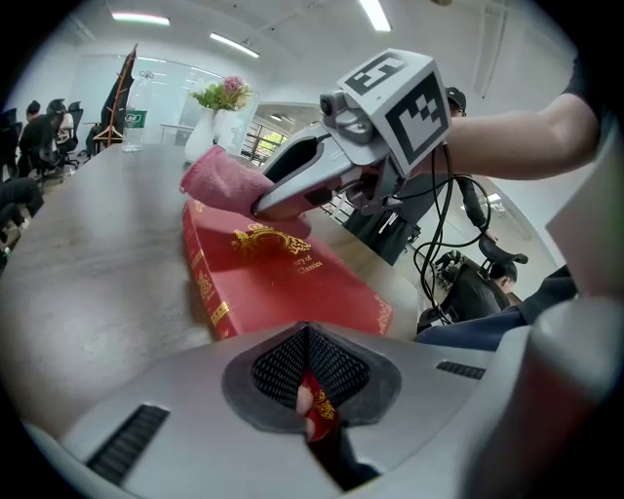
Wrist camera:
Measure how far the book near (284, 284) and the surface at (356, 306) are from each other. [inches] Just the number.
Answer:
3.3
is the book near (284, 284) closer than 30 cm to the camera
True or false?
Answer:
True
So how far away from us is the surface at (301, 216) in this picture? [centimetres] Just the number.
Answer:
16.6
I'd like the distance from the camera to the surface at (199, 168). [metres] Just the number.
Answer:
0.086
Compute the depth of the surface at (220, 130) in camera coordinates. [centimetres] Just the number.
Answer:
357.5
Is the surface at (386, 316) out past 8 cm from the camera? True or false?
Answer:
True
